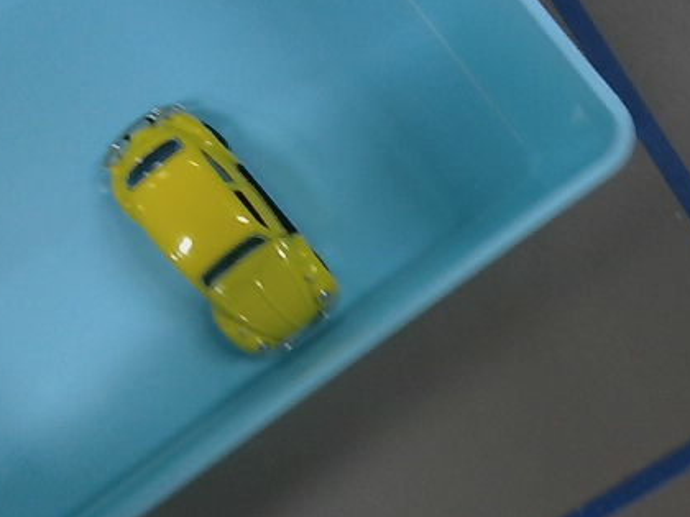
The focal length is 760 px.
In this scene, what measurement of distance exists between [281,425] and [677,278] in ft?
0.59

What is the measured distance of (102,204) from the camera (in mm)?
334

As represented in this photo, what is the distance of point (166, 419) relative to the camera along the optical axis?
0.33m

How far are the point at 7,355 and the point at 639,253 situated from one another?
275mm

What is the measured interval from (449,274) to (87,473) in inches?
7.97

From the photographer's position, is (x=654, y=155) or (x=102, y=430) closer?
(x=654, y=155)

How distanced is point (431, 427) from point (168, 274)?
13.0 cm

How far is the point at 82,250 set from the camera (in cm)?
33.5

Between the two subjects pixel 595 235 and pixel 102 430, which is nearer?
pixel 595 235

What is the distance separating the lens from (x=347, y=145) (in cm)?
32.2

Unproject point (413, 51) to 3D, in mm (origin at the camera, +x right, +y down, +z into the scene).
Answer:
(29, -89, 319)

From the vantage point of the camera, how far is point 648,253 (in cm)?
31.5

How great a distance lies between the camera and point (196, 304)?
1.086 feet

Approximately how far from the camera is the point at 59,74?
0.34m

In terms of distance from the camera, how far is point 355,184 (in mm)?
321

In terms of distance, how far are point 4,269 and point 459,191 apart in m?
0.20

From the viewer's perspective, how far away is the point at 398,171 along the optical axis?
0.32 m

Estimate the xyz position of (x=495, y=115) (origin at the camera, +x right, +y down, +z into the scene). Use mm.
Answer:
(64, -60, 315)

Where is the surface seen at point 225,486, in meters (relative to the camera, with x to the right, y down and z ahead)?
(-0.051, 0.098, 0.335)

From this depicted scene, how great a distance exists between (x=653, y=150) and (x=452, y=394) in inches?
5.32
